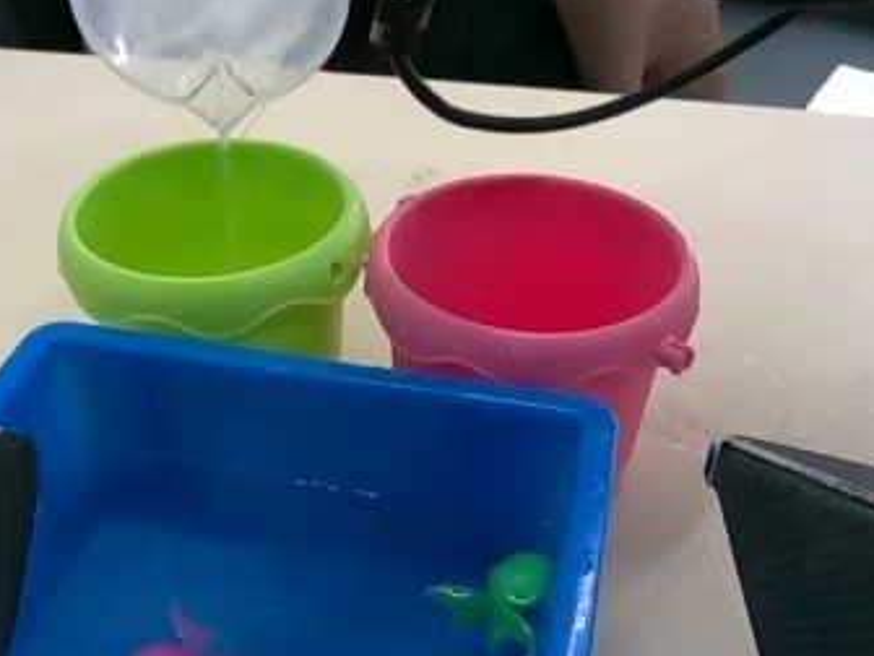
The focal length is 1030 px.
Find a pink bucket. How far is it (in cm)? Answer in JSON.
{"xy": [537, 279], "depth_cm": 42.4}
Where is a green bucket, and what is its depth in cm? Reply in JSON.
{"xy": [206, 240], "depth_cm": 44.8}
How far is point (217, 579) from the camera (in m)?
0.354
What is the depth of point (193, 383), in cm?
35.3
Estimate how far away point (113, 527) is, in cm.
37.7
